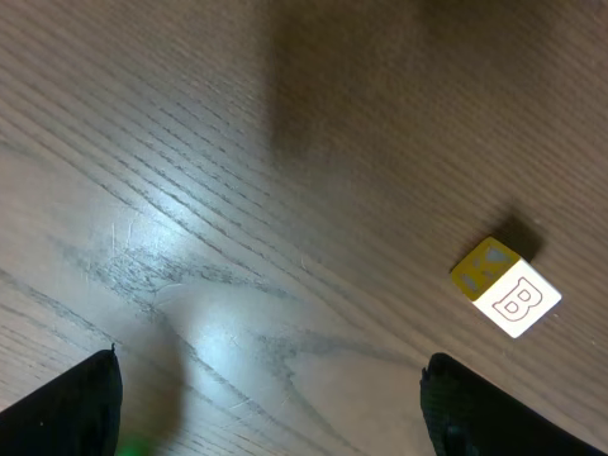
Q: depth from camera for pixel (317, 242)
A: around 211 mm
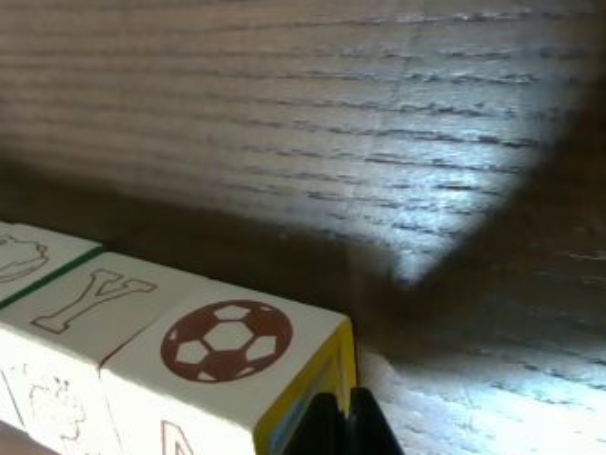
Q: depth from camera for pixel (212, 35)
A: around 91 mm
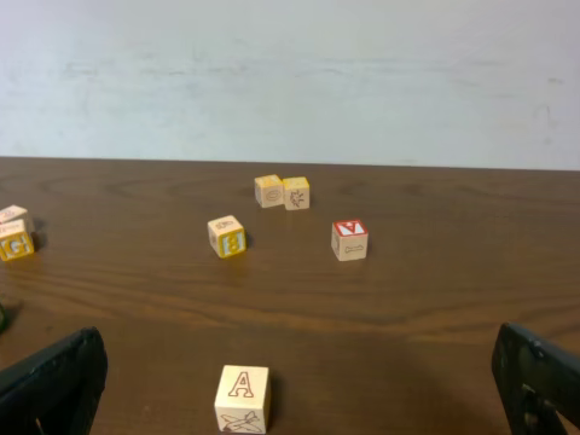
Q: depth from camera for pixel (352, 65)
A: around 529 mm
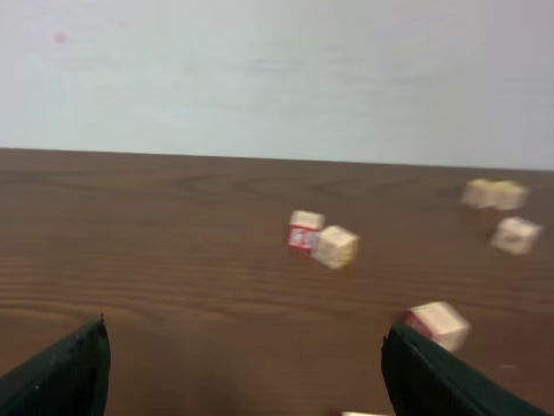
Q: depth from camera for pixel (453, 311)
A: around 367 mm
